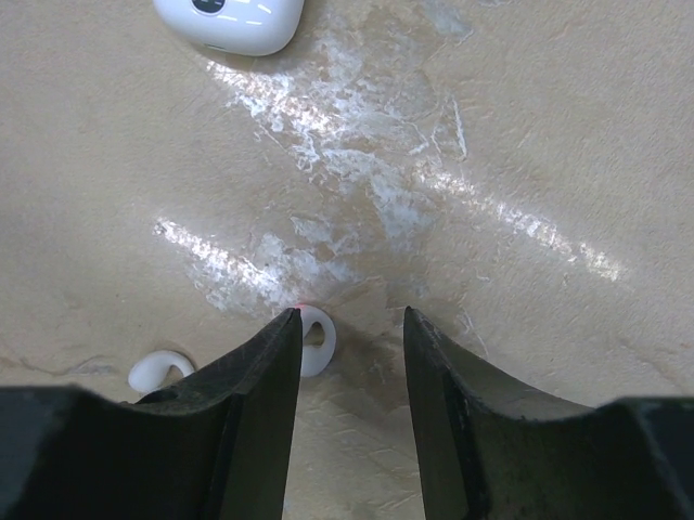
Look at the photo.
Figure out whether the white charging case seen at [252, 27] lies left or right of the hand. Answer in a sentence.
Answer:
I'm going with left.
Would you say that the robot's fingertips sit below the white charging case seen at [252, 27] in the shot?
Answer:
Yes.
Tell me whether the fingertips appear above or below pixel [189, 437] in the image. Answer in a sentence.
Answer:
The fingertips appear above pixel [189, 437] in the image.
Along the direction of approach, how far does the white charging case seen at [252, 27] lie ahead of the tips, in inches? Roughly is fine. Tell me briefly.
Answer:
3 inches along the approach axis.
